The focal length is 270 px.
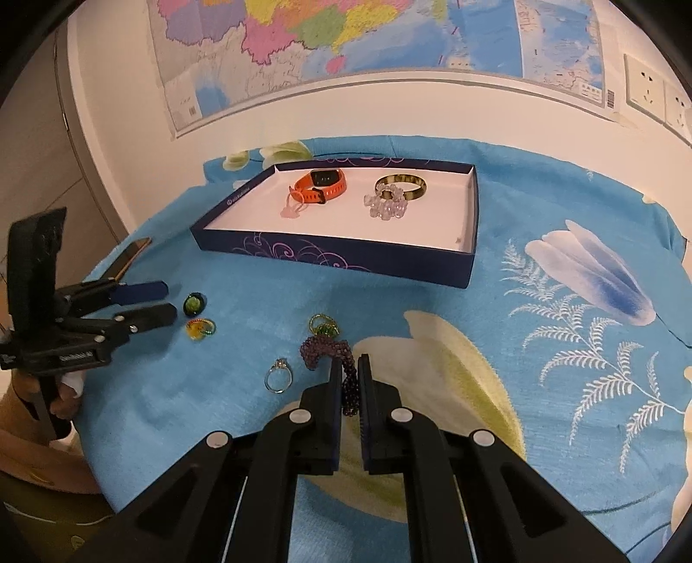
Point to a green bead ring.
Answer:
(323, 325)

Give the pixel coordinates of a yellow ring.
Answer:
(198, 329)

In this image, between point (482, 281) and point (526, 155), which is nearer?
point (482, 281)

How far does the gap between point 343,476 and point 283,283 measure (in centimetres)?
15.4

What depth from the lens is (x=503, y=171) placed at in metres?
0.29

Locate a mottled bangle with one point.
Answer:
(405, 179)

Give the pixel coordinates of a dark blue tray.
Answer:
(346, 259)

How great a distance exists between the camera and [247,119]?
41.7 cm

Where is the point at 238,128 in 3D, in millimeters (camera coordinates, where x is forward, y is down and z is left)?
(440, -361, 231)

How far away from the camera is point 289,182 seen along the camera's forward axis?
0.37 m

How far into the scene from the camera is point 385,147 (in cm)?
35.3

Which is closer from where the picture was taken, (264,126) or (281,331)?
(281,331)

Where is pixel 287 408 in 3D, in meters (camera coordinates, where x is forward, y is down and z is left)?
(0.140, 0.062, 0.034)

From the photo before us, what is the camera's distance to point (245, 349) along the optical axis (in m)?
0.17

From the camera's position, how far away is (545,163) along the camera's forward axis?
25.8 centimetres

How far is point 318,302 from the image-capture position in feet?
0.64

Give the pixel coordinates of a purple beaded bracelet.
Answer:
[322,349]

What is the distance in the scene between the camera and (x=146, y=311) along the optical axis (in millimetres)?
157

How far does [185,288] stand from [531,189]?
0.45 meters

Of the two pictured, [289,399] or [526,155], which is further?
[526,155]

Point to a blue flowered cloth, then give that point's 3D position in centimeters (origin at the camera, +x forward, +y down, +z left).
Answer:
(562,347), at (12.9, 3.1, -14.1)

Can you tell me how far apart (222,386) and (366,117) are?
1.346 ft

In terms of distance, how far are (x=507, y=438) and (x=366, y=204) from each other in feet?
0.84
